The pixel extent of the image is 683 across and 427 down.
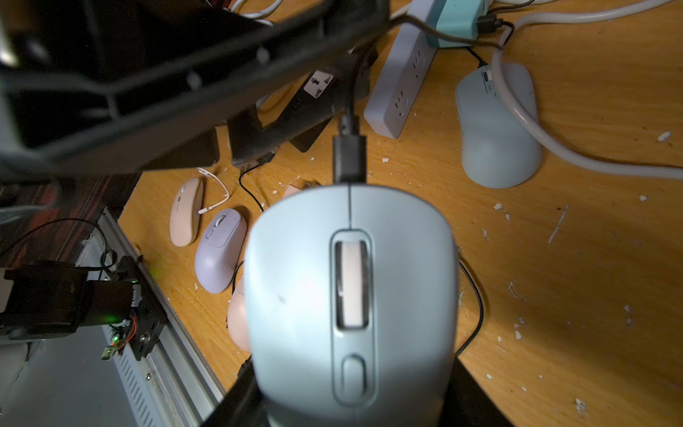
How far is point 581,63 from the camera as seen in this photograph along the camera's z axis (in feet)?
0.668

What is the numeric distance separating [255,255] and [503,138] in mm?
207

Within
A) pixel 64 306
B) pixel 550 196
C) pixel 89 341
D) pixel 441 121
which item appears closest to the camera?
pixel 550 196

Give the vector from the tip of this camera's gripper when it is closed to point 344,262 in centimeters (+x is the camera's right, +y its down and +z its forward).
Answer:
(-0.5, -4.0, -3.7)

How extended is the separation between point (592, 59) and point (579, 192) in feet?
0.365

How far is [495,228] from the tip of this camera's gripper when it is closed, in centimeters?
16.7

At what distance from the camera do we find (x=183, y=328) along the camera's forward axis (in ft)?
1.152

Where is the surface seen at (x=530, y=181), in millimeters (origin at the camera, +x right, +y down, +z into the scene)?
(154, -23, 199)

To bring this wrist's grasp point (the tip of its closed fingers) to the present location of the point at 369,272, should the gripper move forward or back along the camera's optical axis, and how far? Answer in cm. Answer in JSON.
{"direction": "back", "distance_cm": 3.7}

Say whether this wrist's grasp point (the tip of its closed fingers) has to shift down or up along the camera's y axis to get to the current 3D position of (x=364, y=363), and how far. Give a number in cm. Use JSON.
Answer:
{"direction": "up", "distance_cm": 1.7}

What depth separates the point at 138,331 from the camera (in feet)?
1.238

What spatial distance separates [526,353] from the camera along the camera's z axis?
17.3cm

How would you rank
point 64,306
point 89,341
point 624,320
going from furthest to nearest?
point 89,341, point 64,306, point 624,320

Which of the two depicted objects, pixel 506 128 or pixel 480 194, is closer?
pixel 506 128

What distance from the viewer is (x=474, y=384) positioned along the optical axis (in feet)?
0.202

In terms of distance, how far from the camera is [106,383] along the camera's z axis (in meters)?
0.390

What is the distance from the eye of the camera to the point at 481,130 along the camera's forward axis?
19.8 cm

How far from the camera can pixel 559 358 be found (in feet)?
0.540

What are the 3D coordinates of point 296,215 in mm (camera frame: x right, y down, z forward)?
(-12, 1, 60)

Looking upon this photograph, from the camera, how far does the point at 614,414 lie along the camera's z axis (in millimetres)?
147

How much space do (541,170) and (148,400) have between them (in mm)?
540

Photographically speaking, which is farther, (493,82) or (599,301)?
(493,82)

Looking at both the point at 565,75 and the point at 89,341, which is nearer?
the point at 565,75

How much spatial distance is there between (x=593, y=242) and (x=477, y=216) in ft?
0.246

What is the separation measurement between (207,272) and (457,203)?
0.310 metres

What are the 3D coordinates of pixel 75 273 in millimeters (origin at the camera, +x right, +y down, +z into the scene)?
(-377, 81, 333)

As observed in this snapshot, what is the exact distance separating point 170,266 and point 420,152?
43.0 cm
